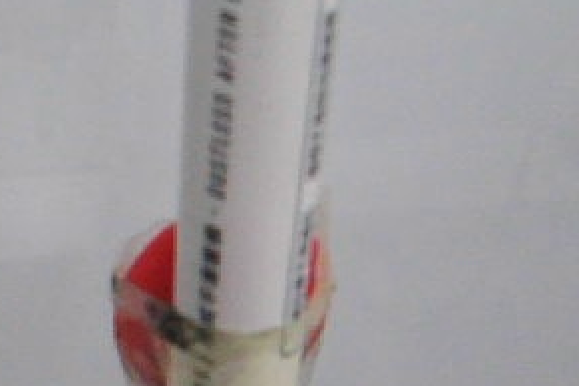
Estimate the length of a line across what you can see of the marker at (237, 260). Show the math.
Physical size ≈ 1.4 cm
Edge pixels: (178, 257), (313, 264)
Size in the image = sqrt((313 - 178)^2 + (264 - 257)^2) = 135 px
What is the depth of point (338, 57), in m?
0.197
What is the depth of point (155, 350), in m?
0.109
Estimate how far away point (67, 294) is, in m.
0.208
